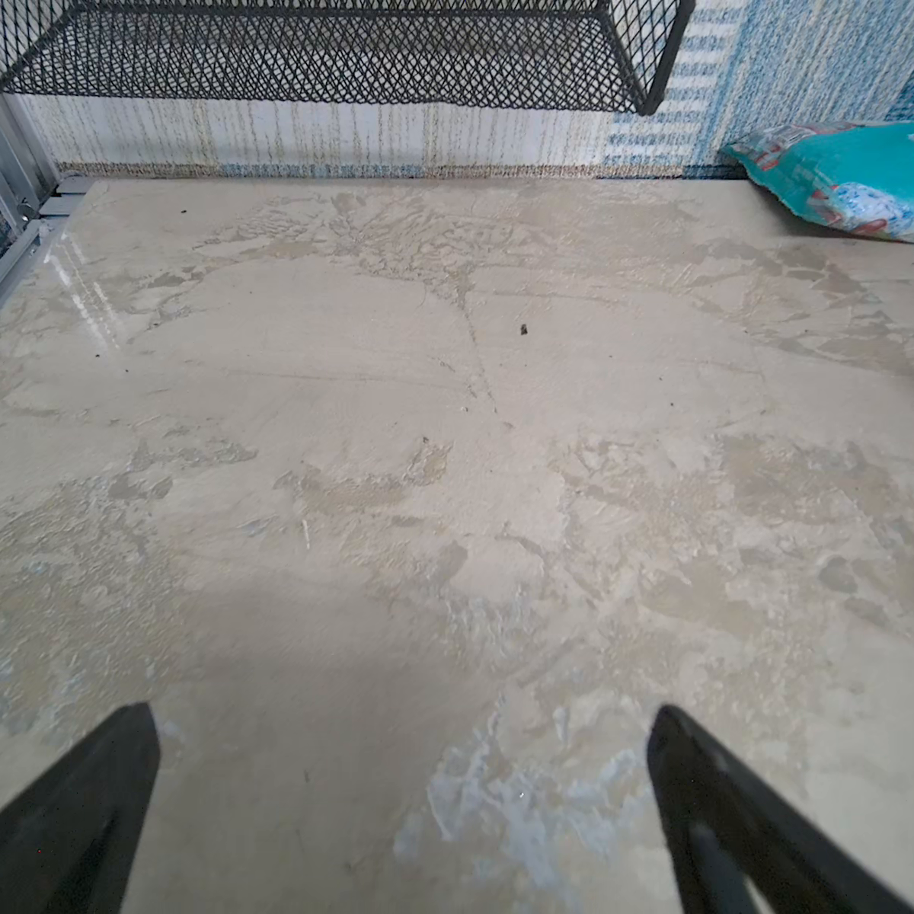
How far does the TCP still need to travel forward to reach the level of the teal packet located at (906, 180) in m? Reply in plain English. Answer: The teal packet located at (906, 180) is 0.254 meters ahead.
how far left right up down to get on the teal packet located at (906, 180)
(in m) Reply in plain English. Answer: Translate 0.283 meters to the right and 0.082 meters up.
